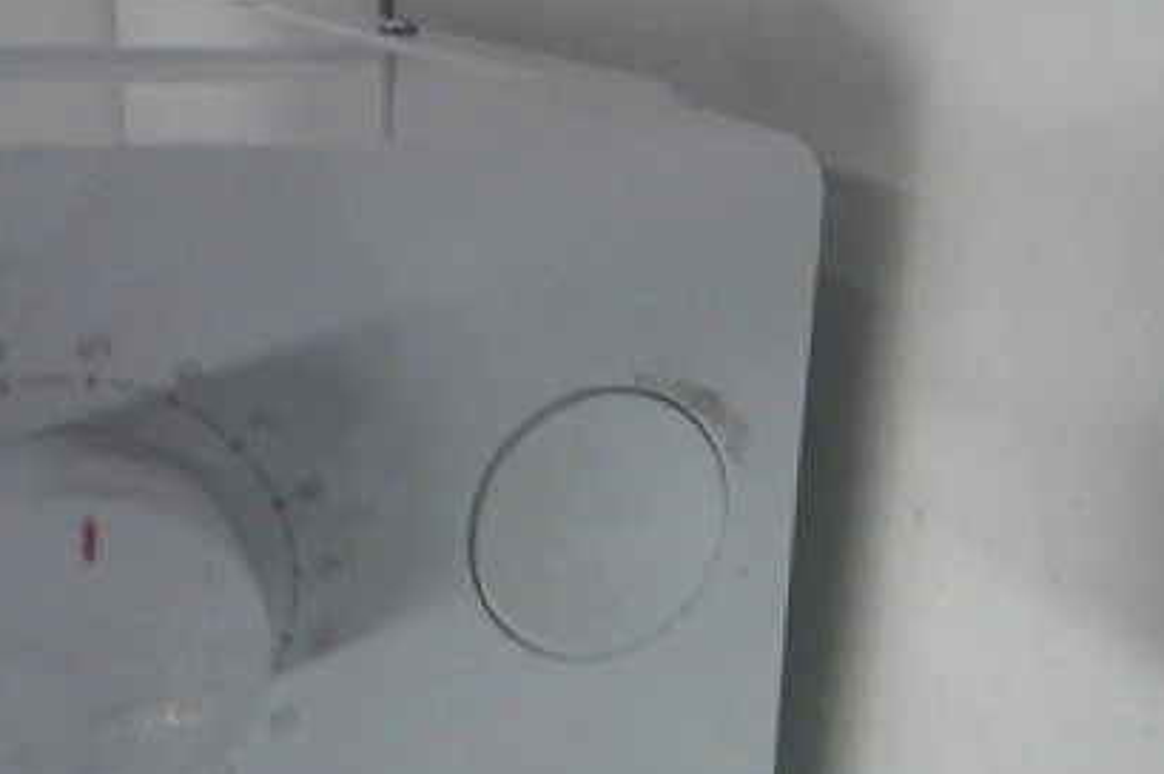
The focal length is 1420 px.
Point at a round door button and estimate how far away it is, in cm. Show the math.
Pixel: (601, 522)
Opposite edges: (569, 662), (625, 386)
Apparent size = √((625 - 569)² + (662 - 386)²) = 282 px
Actual size ≈ 3.7 cm
Depth = focal length · actual size / apparent size = 1420 · 3.7 / 282 = 18.6 cm
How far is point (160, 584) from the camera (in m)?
0.14
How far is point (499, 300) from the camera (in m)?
0.16
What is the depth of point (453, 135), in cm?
15.9
